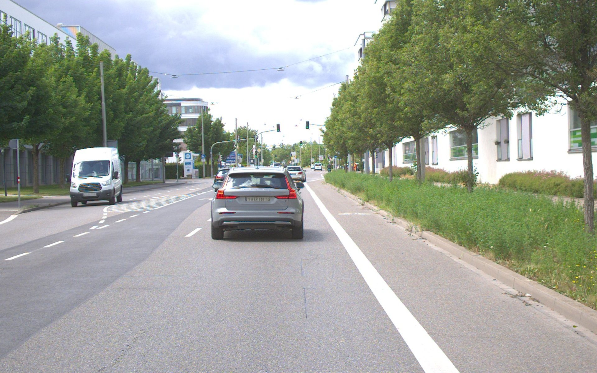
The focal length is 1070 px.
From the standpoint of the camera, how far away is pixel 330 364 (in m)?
8.14

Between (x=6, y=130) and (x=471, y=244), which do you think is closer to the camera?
(x=471, y=244)

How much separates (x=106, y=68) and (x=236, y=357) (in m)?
71.3

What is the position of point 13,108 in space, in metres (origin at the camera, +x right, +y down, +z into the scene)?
(-12.98, -3.36, 48.79)

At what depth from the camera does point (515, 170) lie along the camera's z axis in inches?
2262

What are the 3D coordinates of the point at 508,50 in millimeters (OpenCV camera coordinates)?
(3540, -2192, 17789)

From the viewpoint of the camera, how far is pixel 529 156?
54467mm

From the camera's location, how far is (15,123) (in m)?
56.3

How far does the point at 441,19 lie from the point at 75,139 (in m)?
46.1

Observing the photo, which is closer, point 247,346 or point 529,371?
point 529,371

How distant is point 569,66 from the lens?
16900 mm

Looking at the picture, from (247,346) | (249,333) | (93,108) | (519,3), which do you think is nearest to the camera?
(247,346)

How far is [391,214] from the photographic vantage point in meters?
31.5

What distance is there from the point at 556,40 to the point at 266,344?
8.79 m

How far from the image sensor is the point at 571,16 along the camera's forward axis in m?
15.4

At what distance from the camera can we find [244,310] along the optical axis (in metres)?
11.0

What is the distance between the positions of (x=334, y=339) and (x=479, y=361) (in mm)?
1514

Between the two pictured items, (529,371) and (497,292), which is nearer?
(529,371)

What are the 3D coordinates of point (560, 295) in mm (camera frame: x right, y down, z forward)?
(2859, 1212, 11541)

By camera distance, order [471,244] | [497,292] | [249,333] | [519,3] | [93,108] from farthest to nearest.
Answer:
[93,108] → [471,244] → [519,3] → [497,292] → [249,333]

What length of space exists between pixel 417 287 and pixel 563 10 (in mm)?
5453

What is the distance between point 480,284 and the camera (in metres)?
13.6

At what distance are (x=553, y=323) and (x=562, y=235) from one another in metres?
6.16
